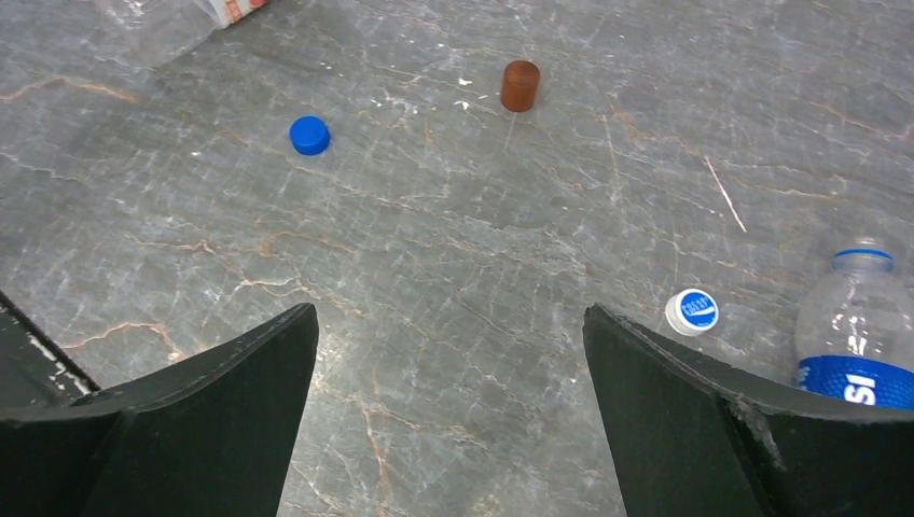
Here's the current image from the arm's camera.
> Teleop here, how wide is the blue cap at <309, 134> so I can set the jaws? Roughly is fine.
3 cm
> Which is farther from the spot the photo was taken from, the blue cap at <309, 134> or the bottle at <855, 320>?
the blue cap
